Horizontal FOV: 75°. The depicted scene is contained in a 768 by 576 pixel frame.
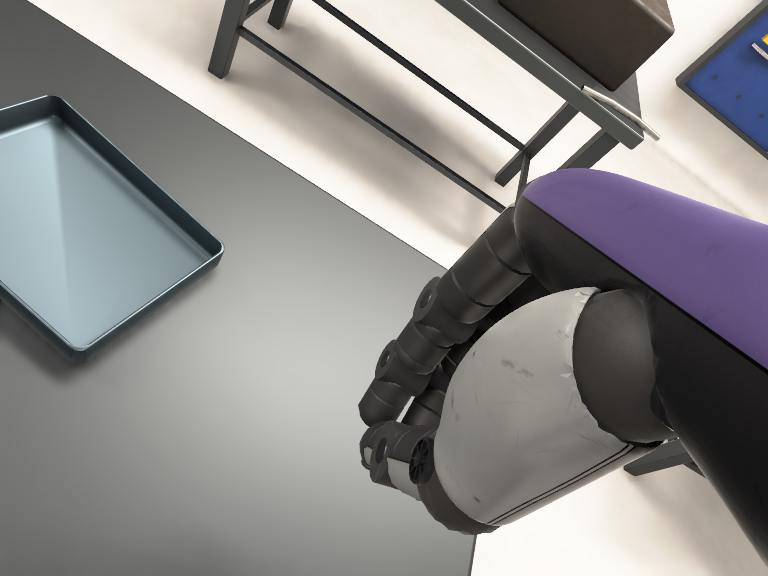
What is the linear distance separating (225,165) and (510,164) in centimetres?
183.8

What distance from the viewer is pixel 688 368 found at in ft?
0.323

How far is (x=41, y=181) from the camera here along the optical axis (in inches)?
17.62

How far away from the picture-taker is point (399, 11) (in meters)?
2.692

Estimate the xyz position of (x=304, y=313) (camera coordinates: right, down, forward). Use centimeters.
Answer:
(-8.2, 2.6, 51.4)

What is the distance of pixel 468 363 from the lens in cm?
15.0

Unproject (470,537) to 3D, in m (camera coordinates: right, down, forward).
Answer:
(0.083, 0.239, 0.477)

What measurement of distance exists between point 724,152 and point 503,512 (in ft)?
13.571

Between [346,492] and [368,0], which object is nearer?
[346,492]

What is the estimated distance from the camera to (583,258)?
14.4cm

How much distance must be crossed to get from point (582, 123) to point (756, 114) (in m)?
1.058

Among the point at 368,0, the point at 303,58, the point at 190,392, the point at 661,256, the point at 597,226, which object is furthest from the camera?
the point at 368,0

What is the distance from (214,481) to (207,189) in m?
0.300

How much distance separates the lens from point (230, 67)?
5.934 feet

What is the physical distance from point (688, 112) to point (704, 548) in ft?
9.091

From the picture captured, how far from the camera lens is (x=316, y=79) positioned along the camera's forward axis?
167.0cm

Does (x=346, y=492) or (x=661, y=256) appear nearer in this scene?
(x=661, y=256)

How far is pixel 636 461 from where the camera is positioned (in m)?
1.700

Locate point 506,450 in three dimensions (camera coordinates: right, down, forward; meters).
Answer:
(0.034, 0.045, 0.138)

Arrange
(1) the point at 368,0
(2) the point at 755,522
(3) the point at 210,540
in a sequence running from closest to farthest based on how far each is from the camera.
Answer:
1. (2) the point at 755,522
2. (3) the point at 210,540
3. (1) the point at 368,0

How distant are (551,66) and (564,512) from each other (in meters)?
1.309

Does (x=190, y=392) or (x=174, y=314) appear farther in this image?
(x=174, y=314)

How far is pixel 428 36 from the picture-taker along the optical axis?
106.59 inches
